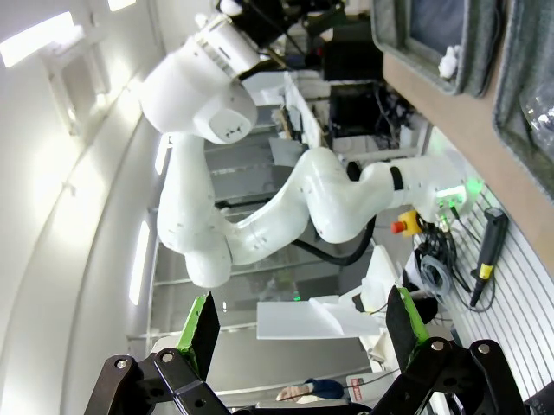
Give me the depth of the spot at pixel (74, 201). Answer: Roughly 2.05 m
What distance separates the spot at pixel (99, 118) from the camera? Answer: Roughly 2.47 m
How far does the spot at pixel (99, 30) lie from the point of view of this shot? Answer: Roughly 2.41 m
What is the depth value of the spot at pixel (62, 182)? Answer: Roughly 1.90 m
